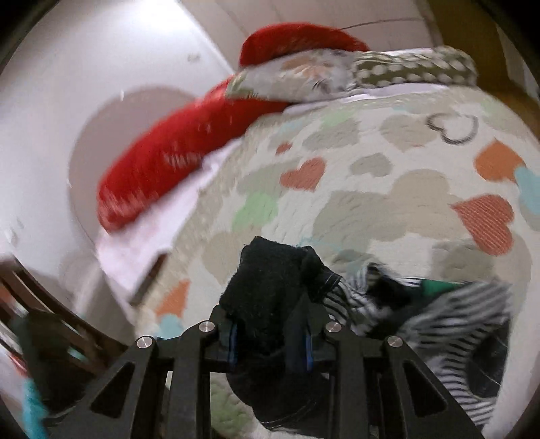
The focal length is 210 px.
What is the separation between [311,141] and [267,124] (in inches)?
10.01

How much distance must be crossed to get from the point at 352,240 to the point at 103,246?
109.4 cm

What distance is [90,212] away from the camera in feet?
3.348

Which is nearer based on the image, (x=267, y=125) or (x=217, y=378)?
(x=217, y=378)

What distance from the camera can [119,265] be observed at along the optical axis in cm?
55.9

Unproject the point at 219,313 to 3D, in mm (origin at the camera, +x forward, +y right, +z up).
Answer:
(95, -23, -40)

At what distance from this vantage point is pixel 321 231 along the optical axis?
10.16 inches

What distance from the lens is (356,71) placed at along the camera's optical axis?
1.422 ft

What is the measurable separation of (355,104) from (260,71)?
350 millimetres

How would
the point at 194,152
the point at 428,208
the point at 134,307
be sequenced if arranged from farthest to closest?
1. the point at 194,152
2. the point at 134,307
3. the point at 428,208

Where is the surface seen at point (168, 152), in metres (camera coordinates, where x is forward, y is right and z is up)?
(0.627, -0.341, 0.279)

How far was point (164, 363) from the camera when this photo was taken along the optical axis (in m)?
0.062

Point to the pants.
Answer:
(267, 290)

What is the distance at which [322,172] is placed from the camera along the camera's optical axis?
327 millimetres

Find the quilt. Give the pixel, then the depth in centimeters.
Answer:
[388, 189], 23.7 centimeters

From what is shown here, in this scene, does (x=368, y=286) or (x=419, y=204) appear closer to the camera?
(x=368, y=286)

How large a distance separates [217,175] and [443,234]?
0.502 meters

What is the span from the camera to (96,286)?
83.6 cm

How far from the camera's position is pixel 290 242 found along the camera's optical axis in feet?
0.899
